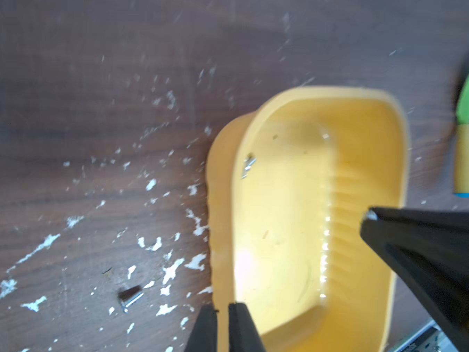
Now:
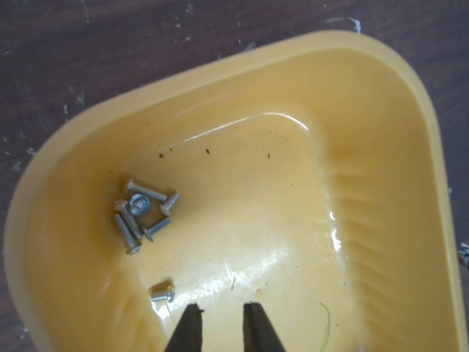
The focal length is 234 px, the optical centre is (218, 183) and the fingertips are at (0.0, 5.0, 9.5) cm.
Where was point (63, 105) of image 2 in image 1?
[201, 70]
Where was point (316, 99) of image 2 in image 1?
[345, 124]
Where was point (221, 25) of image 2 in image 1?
[301, 59]
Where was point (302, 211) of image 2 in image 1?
[312, 196]
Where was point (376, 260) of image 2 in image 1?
[350, 233]
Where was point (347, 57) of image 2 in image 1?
[380, 107]
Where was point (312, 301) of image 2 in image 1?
[302, 260]
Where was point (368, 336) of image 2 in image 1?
[328, 292]
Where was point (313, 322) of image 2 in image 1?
[299, 276]
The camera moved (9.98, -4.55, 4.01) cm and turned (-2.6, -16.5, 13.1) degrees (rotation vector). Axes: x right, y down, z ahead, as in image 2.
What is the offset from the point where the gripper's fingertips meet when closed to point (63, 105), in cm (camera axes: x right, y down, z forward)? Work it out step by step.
Same point in image 1: (201, 70)
Lens distortion: small
Corrected for the turn = (201, 70) rotated by (2.6, 16.5, -13.1) degrees = (241, 55)
Parallax in x = 241 - 63 = 178 px
Pixels from centre = 241 - 218 = 23 px
Depth = (focal length * move right - pixels from centre * move ahead) / parallax = (234 * 9.98 - 23 * 4.01) / 178 = (2335.32 - 92.23) / 178 = 2243.09 / 178 = 12.6 cm
Right of the camera: about -8.4 cm
Down from the camera: about -3.9 cm
Offset = (right, down, depth) - fingertips = (-8.4, -3.9, 12.6) - (0.0, 5.0, 9.5) = (-8.4, -8.9, 3.1) cm
Is that point where the fingertips would close? no
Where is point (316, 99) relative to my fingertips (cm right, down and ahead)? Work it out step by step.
Same point in image 1: (345, 124)
Lens distortion: small
Corrected for the turn = (345, 124) rotated by (2.6, 16.5, -13.1) degrees = (430, 54)
Parallax in x = 430 - 316 = 114 px
Pixels from centre = 430 - 218 = 212 px
Depth = (focal length * move right - pixels from centre * move ahead) / parallax = (234 * 9.98 - 212 * 4.01) / 114 = (2335.32 - 850.12) / 114 = 1485.2 / 114 = 13.0 cm
Right of the camera: about 5.5 cm
Down from the camera: about -4.4 cm
Offset = (right, down, depth) - fingertips = (5.5, -4.4, 13.0) - (0.0, 5.0, 9.5) = (5.5, -9.4, 3.5) cm
Is that point where the fingertips would close? no
